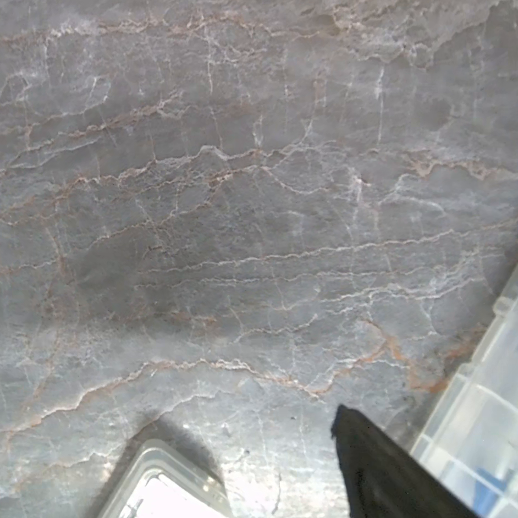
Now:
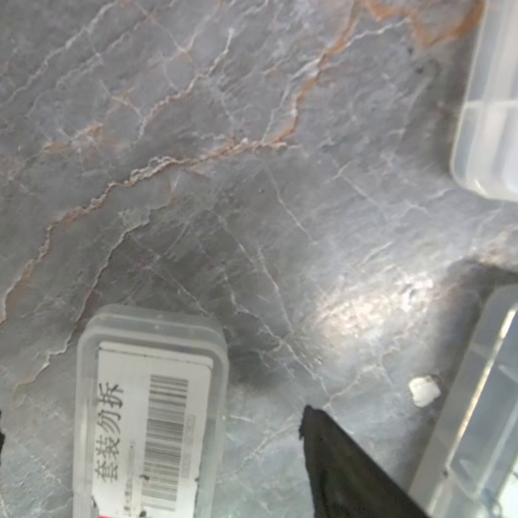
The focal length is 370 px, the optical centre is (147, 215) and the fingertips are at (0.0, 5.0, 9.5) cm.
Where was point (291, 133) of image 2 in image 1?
[323, 393]
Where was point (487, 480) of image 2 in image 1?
out of view
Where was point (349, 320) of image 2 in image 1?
out of view
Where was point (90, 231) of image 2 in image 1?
[172, 381]
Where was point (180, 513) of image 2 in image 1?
out of view
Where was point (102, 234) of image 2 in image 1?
[178, 388]
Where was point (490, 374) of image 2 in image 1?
out of view
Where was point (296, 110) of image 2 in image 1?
[332, 381]
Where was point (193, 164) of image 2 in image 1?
[259, 377]
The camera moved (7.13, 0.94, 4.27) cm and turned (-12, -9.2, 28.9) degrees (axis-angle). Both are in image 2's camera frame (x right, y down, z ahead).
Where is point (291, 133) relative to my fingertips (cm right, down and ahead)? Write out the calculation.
Same point in image 1: (323, 393)
Lens distortion: small
Corrected for the turn = (323, 393) rotated by (12, 9.2, -28.9) degrees = (440, 197)
Shift in x = 440 − 291 = 149 px
Pixels from centre = 440 − 147 = 293 px
Depth = (focal length × move right − pixels from centre × move ahead) ÷ shift = (370 × 7.13 − 293 × 4.27) ÷ 149 = (2638.1 − 1251.11) ÷ 149 = 1386.99 ÷ 149 = 9.3 cm
Right of the camera ≈ 3.6 cm
Down from the camera ≈ -1.9 cm
From the fingertips = (right, down, depth) − fingertips = (3.6, -1.9, 9.3) − (0.0, 5.0, 9.5) = (3.6, -6.9, -0.2) cm
Between the fingers? no
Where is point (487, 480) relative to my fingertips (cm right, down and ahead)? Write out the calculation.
Same point in image 1: out of view, so can't triangulate
Depth by eye ≈ 9.2 cm
Right of the camera ≈ 8.4 cm
Down from the camera ≈ 6.2 cm
From the fingertips = (right, down, depth) − fingertips = (8.4, 6.2, 9.2) − (0.0, 5.0, 9.5) = (8.4, 1.2, -0.3) cm
Between the fingers? no
